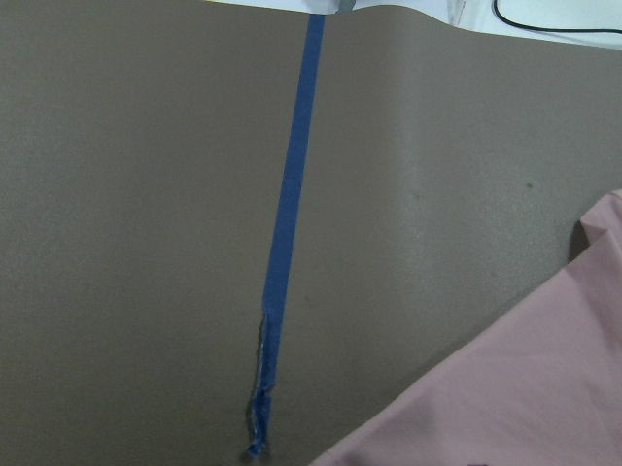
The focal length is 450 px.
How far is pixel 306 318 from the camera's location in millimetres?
194

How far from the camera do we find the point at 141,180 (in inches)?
8.78

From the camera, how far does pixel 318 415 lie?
17.5 centimetres

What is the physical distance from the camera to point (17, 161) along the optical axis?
0.737 ft

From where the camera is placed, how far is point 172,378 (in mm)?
180

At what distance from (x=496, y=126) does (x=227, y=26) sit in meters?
0.171

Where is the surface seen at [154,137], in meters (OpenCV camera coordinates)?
(-0.082, -0.051, 0.236)

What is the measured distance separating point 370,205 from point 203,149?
0.298 ft

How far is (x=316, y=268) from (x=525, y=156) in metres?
0.132

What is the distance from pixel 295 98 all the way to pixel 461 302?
0.462ft

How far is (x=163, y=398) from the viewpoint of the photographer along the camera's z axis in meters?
0.176

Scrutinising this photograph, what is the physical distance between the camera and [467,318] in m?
0.197

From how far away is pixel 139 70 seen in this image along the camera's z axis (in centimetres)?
25.8

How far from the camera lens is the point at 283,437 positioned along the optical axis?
17.1cm

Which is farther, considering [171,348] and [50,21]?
[50,21]

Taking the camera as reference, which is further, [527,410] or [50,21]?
[50,21]

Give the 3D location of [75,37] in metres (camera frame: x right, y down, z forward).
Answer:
(-0.141, -0.118, 0.269)

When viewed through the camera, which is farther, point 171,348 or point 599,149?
point 599,149

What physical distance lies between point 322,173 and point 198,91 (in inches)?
3.42

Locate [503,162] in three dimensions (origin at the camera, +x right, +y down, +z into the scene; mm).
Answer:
(102, -39, 240)

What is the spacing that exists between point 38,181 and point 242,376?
0.140 meters

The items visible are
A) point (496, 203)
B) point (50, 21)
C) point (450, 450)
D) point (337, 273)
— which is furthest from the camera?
point (50, 21)

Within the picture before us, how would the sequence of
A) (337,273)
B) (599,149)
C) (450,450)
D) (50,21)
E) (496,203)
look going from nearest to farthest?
(450,450) < (337,273) < (496,203) < (599,149) < (50,21)
